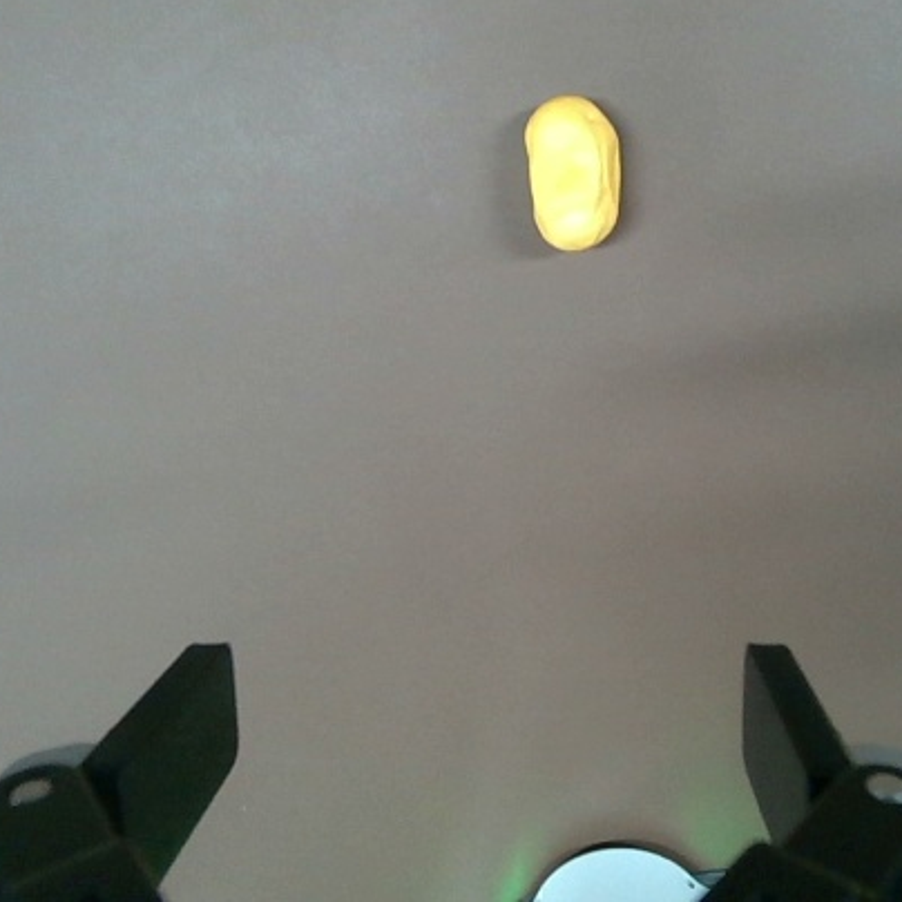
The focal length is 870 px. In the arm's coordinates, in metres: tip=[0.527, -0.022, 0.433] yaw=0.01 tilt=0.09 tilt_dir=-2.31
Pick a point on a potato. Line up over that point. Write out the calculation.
Potato: at (574, 173)
Spot straight below the gripper: (570, 367)
Gap right in the picture ≈ 0.006 m
Gap up in the picture ≈ 0.126 m
Picture right, in the arm's axes = (cos(yaw), sin(yaw)) = (cos(0.01), sin(0.01)) = (1.000, 0.010)
Picture up, in the arm's axes = (-sin(yaw), cos(yaw)) = (-0.010, 1.000)
Move = gap right · picture right + gap up · picture up = 0.006 · (1.000, 0.010) + 0.126 · (-0.010, 1.000) = (0.005, 0.126) m
Target = tip + move = (0.527, -0.022) + (0.005, 0.126) = (0.532, 0.104) m
Length of the move = √(0.005² + 0.126²) = 0.126 m
Already lined up (within 0.02 m)? 0.126 ≥ 0.02, so no
